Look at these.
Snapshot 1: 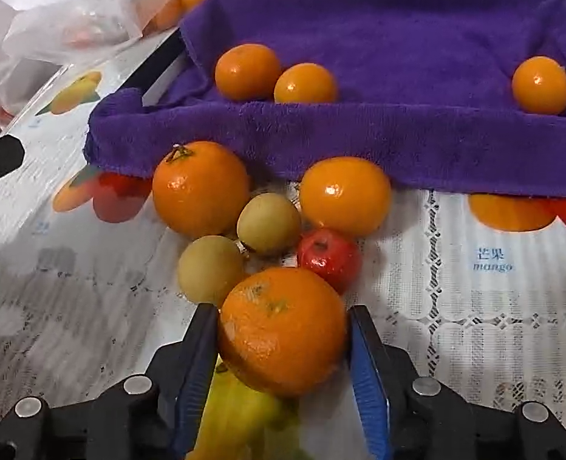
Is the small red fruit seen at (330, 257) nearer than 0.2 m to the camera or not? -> yes
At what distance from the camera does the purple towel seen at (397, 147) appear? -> It's 0.146 m away.
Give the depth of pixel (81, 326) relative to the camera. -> About 0.150 m from the camera.
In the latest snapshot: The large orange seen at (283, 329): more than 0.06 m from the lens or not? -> yes
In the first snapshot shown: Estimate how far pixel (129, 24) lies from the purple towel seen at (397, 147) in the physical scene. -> Looks like 0.330 m.
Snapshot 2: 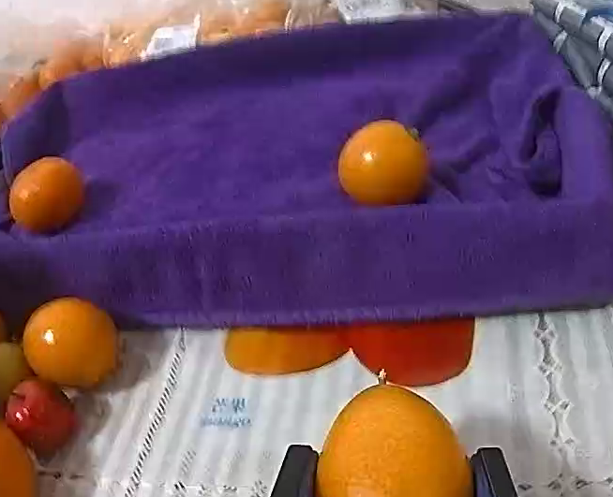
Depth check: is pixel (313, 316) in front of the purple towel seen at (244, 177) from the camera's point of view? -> yes
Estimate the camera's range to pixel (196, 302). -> That's 0.193 m.
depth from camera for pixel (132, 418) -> Pixel (132, 418) sits about 0.177 m away.
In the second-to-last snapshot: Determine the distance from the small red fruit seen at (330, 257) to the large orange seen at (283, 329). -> Somewhere around 0.037 m.
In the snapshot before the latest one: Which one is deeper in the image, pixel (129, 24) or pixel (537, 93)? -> Pixel (129, 24) is the farther one.
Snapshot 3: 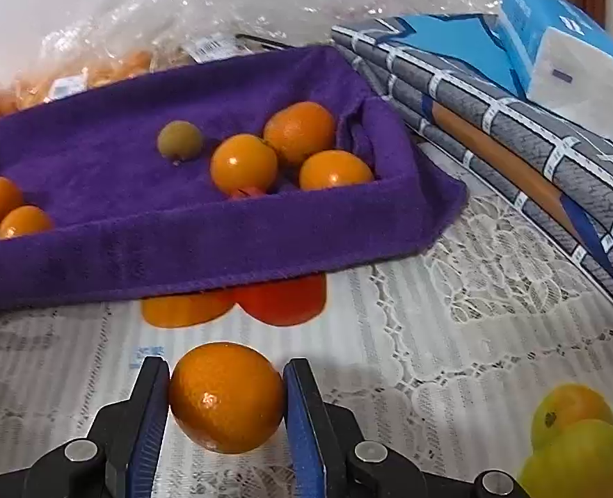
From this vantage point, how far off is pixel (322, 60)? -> Pixel (322, 60) sits about 0.309 m away.
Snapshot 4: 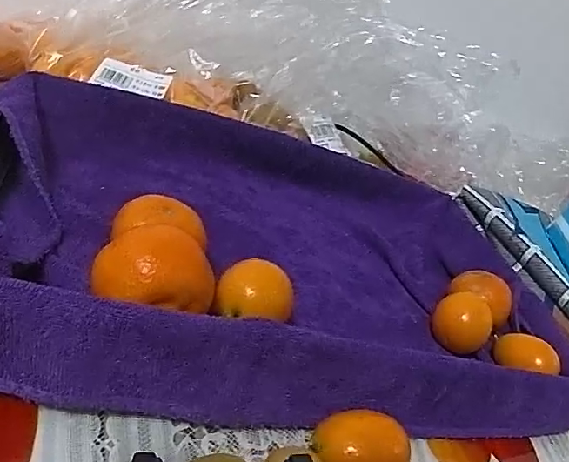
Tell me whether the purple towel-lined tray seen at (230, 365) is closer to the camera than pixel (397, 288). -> yes
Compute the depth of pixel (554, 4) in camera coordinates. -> Roughly 0.557 m from the viewpoint.
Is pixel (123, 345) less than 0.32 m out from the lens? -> yes
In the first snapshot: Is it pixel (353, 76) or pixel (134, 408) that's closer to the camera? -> That's pixel (134, 408).
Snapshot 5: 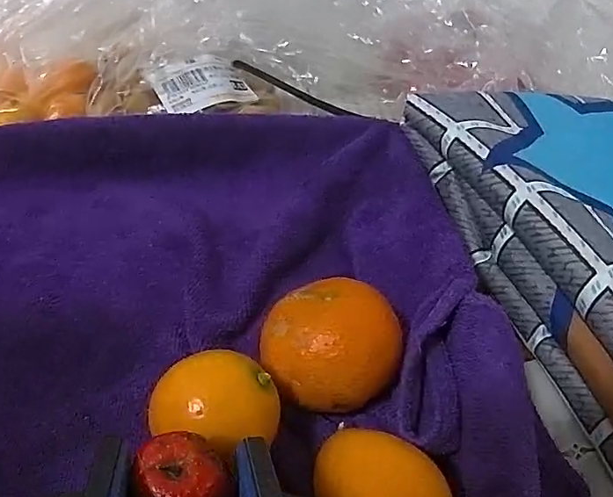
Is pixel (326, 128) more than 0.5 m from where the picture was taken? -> no
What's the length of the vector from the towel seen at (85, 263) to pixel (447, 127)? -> Just about 0.156 m.
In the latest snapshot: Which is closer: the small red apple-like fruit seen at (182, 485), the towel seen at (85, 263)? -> The small red apple-like fruit, I think.
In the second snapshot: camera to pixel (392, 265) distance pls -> Roughly 0.172 m from the viewpoint.
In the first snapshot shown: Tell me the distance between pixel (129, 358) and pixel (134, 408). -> Roughly 0.079 m in a straight line.
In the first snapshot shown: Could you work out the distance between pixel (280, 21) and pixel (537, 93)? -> It's about 0.221 m.
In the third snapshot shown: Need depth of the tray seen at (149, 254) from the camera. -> 0.173 m, roughly.
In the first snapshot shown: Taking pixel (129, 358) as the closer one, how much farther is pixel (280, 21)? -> Roughly 0.153 m farther from the camera.
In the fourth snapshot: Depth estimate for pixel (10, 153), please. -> Depth: 0.236 m.
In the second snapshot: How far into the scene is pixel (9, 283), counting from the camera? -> Its depth is about 0.210 m.
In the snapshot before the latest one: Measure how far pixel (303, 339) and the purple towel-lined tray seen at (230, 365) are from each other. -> Approximately 0.026 m.
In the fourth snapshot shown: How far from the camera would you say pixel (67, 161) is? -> About 0.278 m.
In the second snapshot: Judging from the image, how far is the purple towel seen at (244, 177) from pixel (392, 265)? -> Just about 0.119 m.
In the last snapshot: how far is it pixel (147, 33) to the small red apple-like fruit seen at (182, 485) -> About 0.289 m apart.
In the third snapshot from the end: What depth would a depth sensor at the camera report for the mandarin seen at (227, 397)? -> Maybe 0.101 m.
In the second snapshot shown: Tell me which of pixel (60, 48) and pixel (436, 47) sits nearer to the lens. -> Pixel (436, 47).
